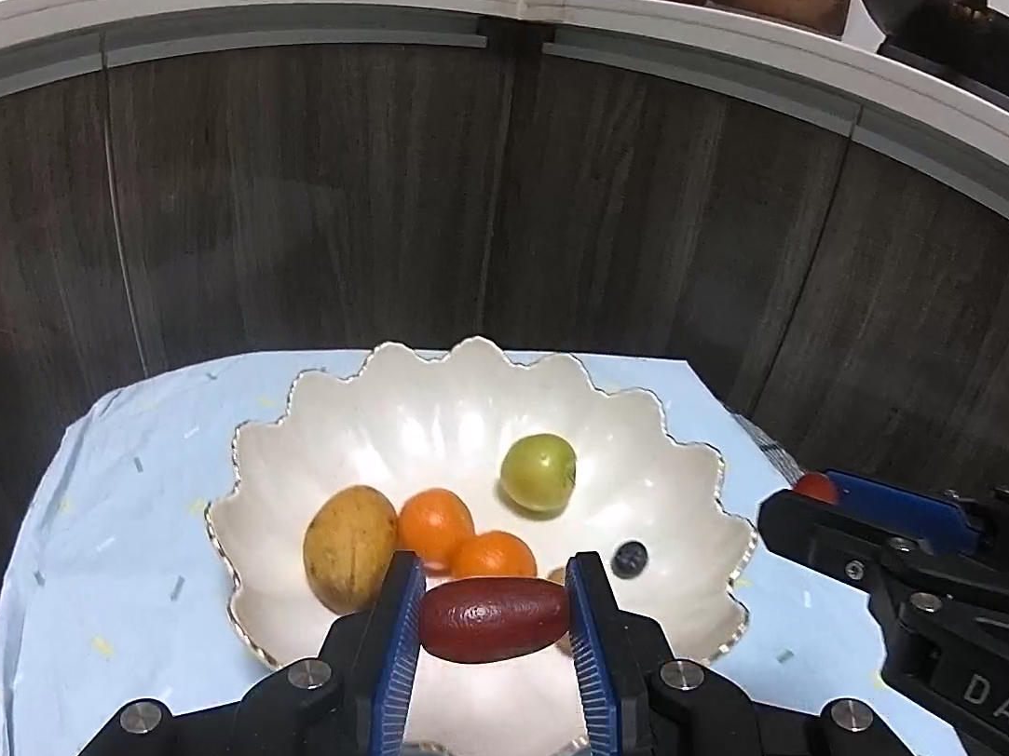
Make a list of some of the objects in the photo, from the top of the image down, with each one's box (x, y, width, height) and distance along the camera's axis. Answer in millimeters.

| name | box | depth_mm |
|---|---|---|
| green apple | [500, 433, 77, 82] | 338 |
| orange fruit | [397, 488, 77, 84] | 298 |
| orange fruit | [451, 531, 86, 47] | 282 |
| dark blueberry | [611, 540, 37, 39] | 320 |

